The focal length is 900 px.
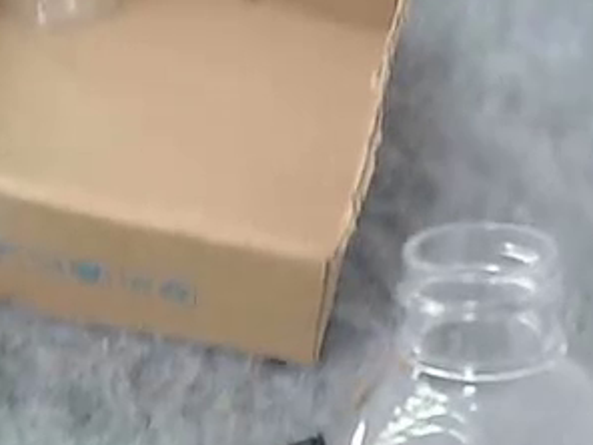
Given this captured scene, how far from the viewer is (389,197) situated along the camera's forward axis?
1.062ft

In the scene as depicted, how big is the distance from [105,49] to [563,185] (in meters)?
0.179

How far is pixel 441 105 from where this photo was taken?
35.8 centimetres

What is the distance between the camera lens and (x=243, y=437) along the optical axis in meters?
0.254

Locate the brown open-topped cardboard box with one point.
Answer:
(93,267)

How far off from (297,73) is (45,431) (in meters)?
0.169

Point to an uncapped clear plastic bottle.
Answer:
[481,381]

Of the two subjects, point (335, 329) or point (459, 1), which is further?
point (459, 1)

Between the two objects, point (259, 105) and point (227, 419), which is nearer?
point (227, 419)

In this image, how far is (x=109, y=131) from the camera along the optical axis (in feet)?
1.105

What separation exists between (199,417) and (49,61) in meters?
0.163

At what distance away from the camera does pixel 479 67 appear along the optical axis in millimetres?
373

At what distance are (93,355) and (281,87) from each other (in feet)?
0.438

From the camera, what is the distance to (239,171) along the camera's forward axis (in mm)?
326

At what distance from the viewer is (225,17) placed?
378mm

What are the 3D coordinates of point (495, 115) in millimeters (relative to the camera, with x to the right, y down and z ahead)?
(78, -43, 355)

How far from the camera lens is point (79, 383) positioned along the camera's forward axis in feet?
0.869

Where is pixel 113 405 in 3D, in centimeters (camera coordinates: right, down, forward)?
(-5.1, 5.1, 26.1)
